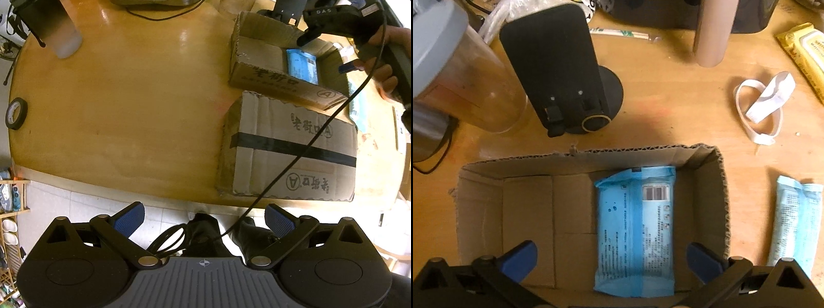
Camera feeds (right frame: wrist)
How wide is the blue soft pack located at 634,232, for grasping purposes? ~2.8 inches
Could you work out the distance between the open cardboard box located at 525,214 and the blue soft pack located at 634,232? ~4.8 inches
How far from the camera would you say the open cardboard box located at 525,214 is? ~9.6 inches
